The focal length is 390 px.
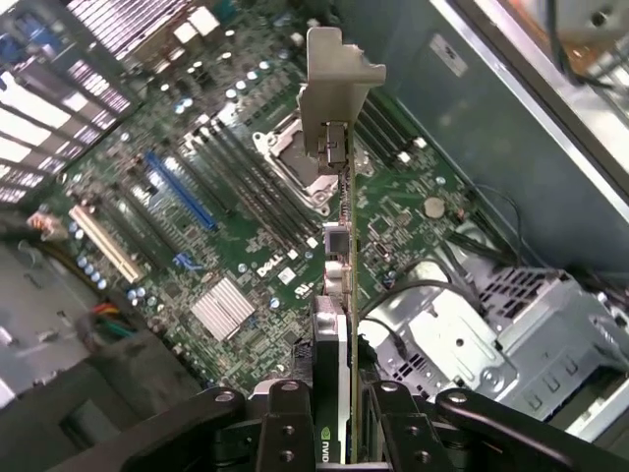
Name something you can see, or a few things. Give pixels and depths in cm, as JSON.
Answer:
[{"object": "motherboard", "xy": [246, 247], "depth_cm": 36.0}, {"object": "gpu", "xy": [338, 118], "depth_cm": 14.2}, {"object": "metal drive cage", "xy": [491, 333], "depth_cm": 28.4}, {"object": "processor socket", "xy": [294, 162], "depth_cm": 36.2}]

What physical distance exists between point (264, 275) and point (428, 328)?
15.4 centimetres

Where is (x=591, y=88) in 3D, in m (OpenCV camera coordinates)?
(0.289, -0.158, 0.398)

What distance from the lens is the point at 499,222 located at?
0.370 meters

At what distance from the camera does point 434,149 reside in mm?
369

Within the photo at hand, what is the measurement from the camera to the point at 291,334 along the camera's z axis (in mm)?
359

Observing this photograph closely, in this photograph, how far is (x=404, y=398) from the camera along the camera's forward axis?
101mm

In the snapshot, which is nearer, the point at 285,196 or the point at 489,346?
the point at 489,346

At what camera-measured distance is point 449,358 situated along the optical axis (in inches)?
11.11

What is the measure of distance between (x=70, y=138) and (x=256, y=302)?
216mm

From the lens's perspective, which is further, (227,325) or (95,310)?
(227,325)

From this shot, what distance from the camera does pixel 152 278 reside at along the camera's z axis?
1.170 feet

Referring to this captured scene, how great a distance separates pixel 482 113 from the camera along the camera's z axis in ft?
0.889

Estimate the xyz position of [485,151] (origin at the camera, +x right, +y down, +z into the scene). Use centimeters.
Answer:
(13.6, -7.0, 30.5)

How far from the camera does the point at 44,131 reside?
301mm

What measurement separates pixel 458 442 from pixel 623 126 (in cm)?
45.3

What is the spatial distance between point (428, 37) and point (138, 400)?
1.020 feet

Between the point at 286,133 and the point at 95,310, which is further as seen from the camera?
the point at 286,133
